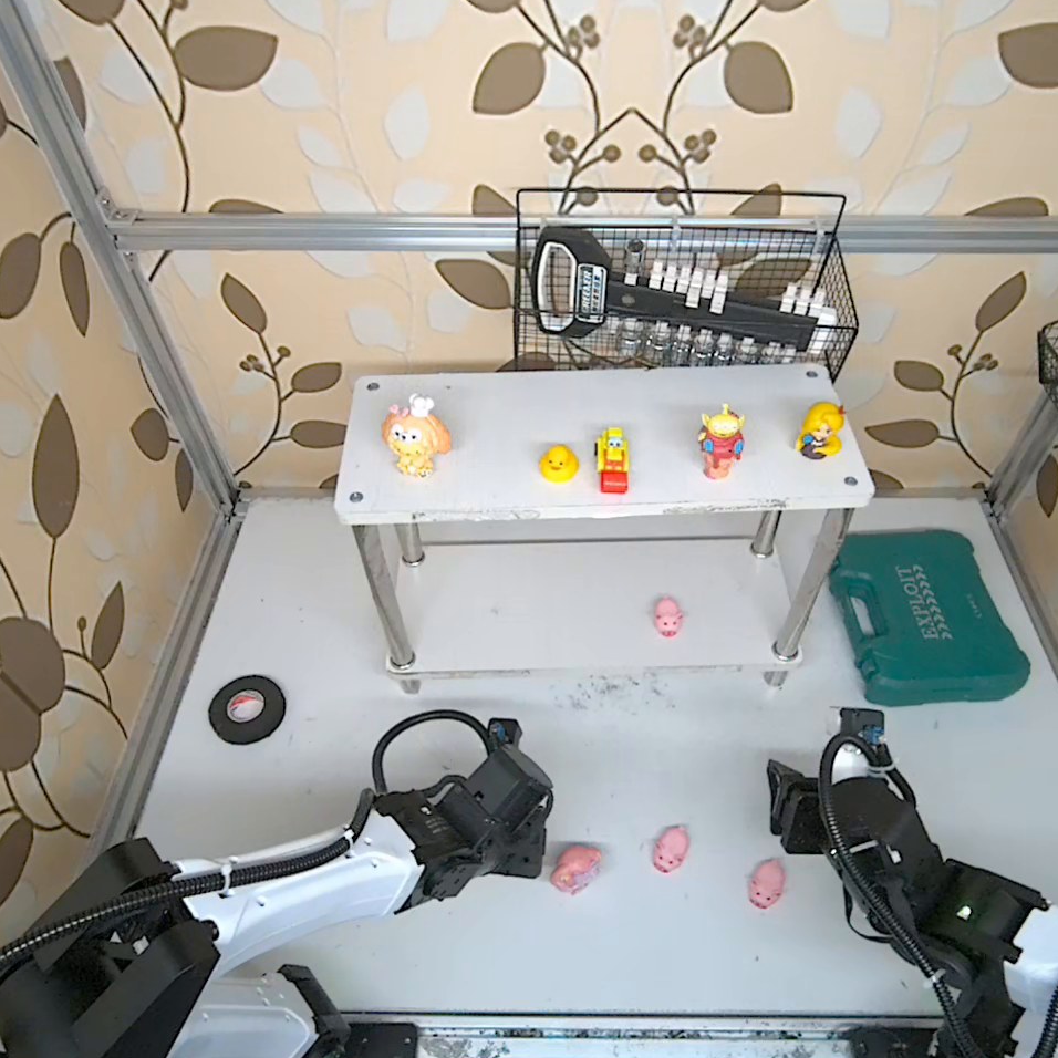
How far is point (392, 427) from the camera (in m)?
0.73
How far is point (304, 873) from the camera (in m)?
0.52
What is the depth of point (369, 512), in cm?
73.7
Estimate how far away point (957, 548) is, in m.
1.10
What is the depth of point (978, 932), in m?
0.58
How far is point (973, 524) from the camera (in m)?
1.19
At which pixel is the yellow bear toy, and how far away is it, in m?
(820, 436), 0.761 m
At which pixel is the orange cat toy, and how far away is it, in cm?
(414, 438), 72.2 cm
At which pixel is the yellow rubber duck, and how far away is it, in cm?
(559, 463), 73.9 cm
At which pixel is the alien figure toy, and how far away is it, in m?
(722, 439), 0.717 m
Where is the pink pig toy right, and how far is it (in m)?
(667, 618), 0.976 m
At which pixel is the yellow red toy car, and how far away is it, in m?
(612, 447), 0.750 m
